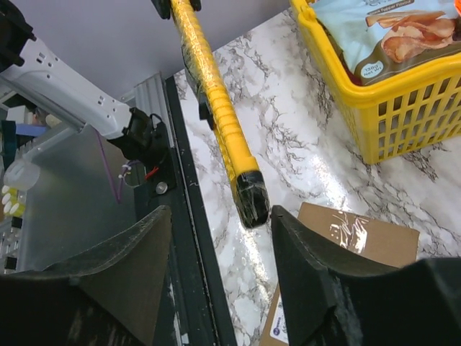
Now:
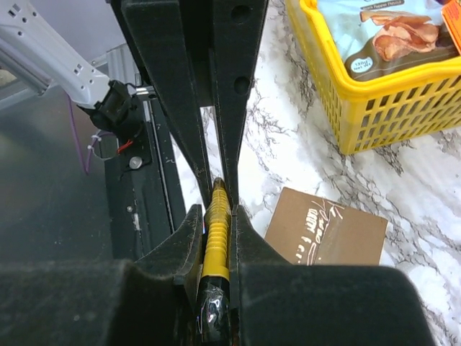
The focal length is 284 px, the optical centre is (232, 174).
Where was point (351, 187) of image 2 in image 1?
[380, 198]
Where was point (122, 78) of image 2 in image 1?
[148, 110]
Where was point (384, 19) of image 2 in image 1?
[391, 20]
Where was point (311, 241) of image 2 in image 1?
hidden
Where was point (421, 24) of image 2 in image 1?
[434, 20]
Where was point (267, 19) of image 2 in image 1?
[280, 37]
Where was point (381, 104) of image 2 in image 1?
[395, 107]
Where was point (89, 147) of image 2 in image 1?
[120, 176]
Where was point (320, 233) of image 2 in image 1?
hidden
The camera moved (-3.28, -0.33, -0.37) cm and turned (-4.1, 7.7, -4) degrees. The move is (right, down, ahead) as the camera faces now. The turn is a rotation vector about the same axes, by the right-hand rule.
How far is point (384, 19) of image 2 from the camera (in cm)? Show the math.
In image 1: (391, 20)
Lens distortion: small
Corrected for the turn = (391, 20) rotated by (4.1, -7.7, 4) degrees = (360, 14)
Shift in x = 360 - 384 = -24 px
Pixels from centre = 360 - 232 = 128 px
Depth = (focal length * move right - pixels from centre * move ahead) / shift = (284 * (-3.28) - 128 * (-0.37)) / (-24) = (-931.52 - (-47.36)) / (-24) = -884.16 / (-24) = 36.8 cm
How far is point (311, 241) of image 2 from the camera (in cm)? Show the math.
In image 1: hidden, so can't triangulate
Depth ~ 37.5 cm
